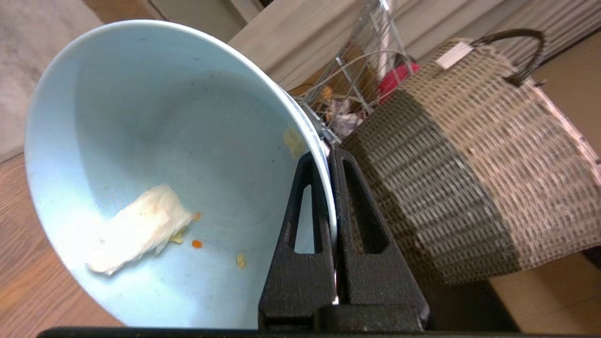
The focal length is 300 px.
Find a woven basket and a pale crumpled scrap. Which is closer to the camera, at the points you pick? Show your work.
Woven basket: at (460, 169), depth ≈ 45.2 cm
Pale crumpled scrap: at (138, 227), depth ≈ 13.7 cm
Compare the depths: 13.7 < 45.2
Closer: pale crumpled scrap
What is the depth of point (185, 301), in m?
0.140
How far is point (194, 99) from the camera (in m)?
0.136
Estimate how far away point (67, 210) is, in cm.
12.1
